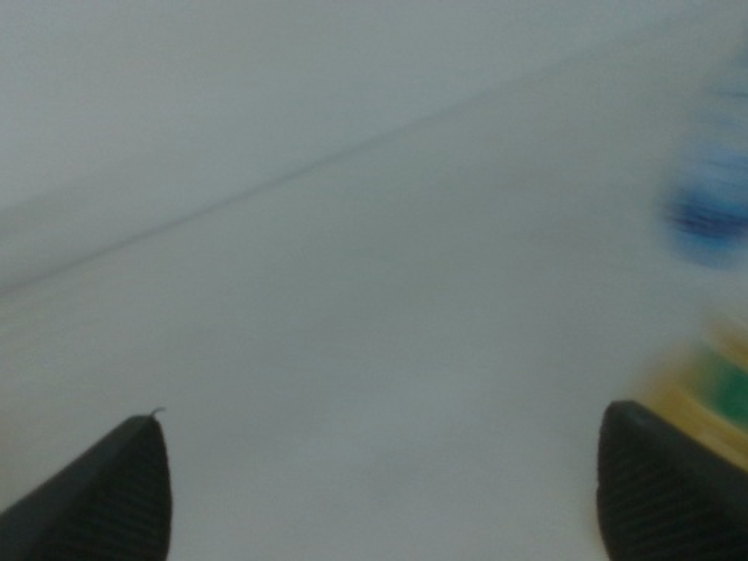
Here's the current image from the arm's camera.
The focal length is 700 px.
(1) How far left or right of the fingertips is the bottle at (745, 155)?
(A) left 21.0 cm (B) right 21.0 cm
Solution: (B) right 21.0 cm
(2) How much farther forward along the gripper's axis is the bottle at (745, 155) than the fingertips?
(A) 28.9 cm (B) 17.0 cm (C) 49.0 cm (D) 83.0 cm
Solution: (A) 28.9 cm
